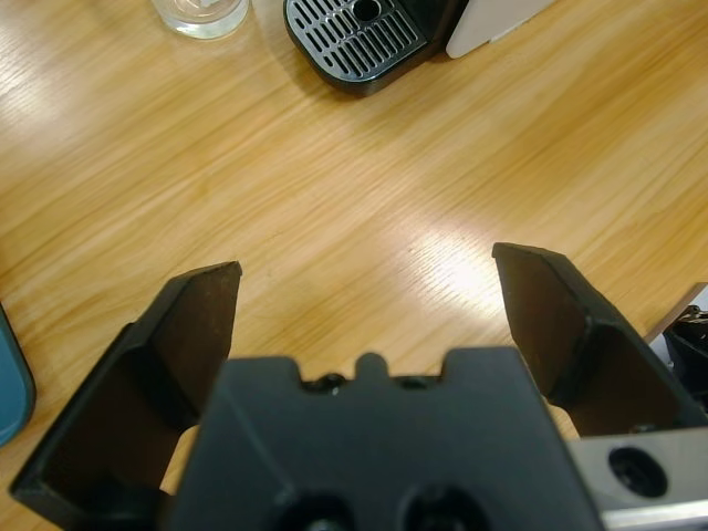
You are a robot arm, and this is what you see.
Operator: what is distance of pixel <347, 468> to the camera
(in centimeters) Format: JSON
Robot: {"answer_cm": 4.2}
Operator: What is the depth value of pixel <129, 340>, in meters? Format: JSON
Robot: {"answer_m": 0.073}
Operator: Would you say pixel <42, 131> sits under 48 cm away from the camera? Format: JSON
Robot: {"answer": true}
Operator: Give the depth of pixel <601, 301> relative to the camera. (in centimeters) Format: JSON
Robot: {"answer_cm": 7.7}
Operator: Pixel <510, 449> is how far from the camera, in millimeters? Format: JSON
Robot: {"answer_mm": 43}
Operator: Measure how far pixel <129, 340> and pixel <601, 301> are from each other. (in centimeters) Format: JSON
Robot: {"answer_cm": 10.8}
